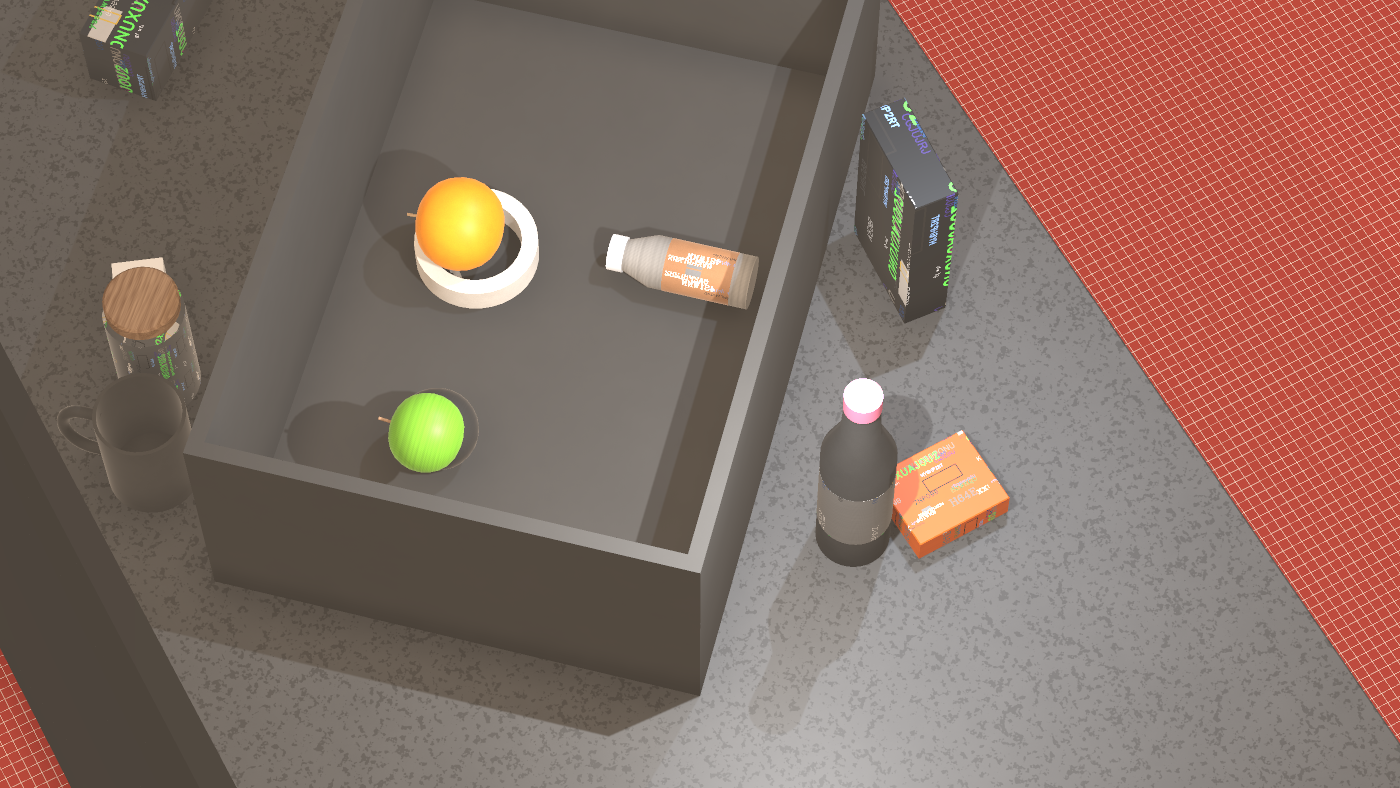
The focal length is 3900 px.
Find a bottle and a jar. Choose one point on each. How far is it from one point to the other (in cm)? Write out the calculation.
Bottle: pixel (686, 268), depth: about 320.2 cm
Jar: pixel (150, 328), depth: about 306.7 cm
Gap across the image: about 42.4 cm
Depth gap = 320.2 - 306.7 = 13.5 cm
Distance = sqrt(gap across the image^2 + depth gap^2) = sqrt(42.4^2 + 13.5^2) = 44.5 cm
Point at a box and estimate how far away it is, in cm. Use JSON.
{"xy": [905, 210], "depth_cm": 309.6}
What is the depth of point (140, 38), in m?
3.280
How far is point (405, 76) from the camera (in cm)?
333.5
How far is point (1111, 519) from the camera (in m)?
3.142
